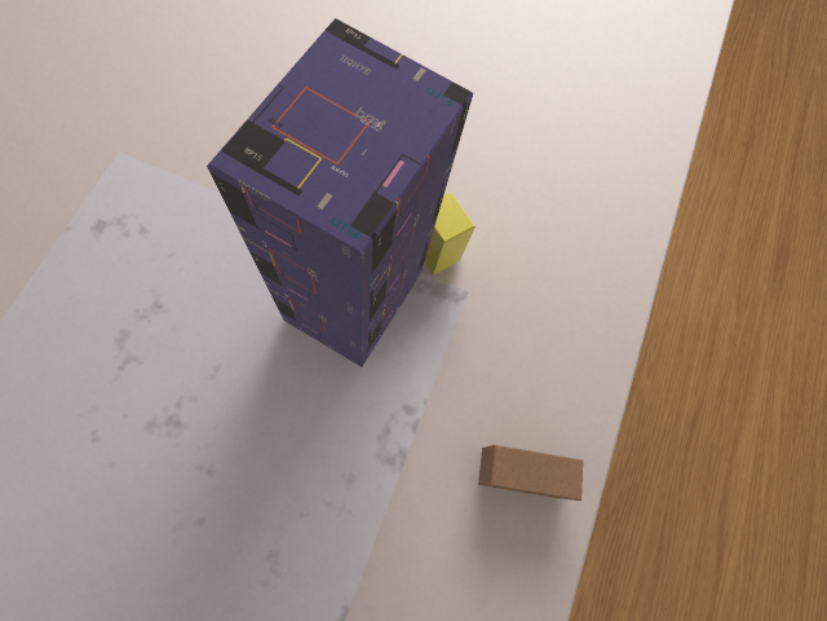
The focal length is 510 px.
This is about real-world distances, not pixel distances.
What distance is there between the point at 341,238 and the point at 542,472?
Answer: approximately 18.9 cm
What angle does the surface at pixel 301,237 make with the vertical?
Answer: approximately 0 degrees
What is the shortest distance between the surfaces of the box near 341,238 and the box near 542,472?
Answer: approximately 8.9 cm
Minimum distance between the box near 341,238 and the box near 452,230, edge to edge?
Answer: approximately 0.6 cm
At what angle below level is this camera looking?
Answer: approximately 71 degrees
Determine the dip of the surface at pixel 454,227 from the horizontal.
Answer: approximately 1 degree
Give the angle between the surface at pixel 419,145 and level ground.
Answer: approximately 0 degrees
